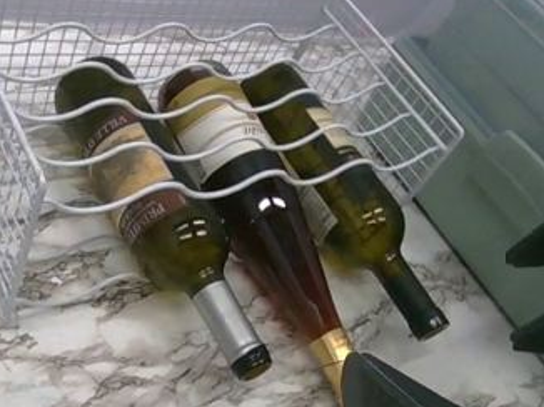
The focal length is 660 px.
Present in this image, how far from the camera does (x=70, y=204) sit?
526 mm

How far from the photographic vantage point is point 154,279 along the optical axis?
0.475m

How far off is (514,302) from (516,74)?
0.706 feet

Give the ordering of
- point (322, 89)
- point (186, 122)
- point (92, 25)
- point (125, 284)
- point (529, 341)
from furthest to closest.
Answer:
point (322, 89)
point (92, 25)
point (186, 122)
point (125, 284)
point (529, 341)

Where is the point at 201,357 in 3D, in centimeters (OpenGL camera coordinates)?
(-5.3, -11.6, -48.2)

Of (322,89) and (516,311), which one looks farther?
(322,89)

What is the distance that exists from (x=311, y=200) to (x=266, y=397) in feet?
0.608

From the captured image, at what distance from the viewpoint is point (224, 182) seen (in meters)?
0.537

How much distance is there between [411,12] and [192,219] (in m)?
0.666

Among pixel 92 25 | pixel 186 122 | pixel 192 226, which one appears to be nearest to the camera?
pixel 192 226

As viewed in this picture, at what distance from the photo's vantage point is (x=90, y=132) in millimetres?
507

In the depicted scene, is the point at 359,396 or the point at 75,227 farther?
the point at 75,227

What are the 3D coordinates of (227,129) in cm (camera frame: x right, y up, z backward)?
(-3.8, 6.0, -54.8)

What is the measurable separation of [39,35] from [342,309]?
1.217 feet

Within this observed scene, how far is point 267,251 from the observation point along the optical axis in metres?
0.524

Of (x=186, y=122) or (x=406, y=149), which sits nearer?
(x=186, y=122)

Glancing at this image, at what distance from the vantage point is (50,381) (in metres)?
0.413

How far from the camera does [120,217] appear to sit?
48.0 cm

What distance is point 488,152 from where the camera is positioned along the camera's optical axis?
25.62 inches

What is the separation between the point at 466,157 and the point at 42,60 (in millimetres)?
421

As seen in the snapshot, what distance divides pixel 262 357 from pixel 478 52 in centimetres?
40.1

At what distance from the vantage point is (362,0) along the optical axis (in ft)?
3.076

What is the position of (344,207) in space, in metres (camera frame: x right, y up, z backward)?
(0.060, -0.005, -0.579)
